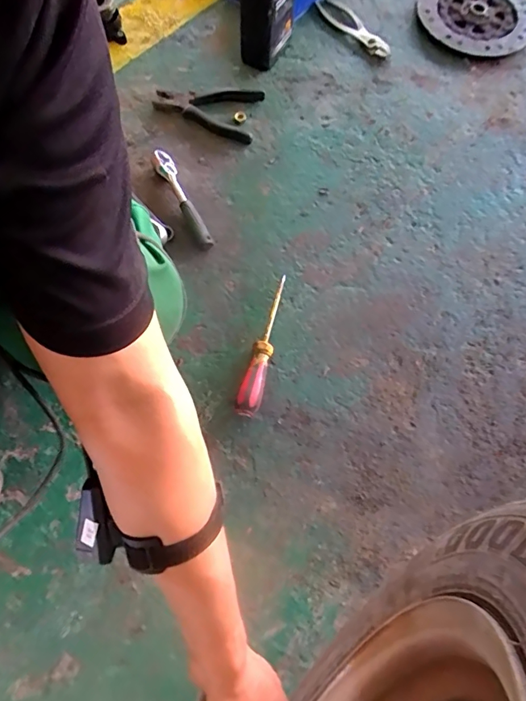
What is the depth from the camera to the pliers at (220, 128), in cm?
75.8
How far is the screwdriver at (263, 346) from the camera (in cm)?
62.4
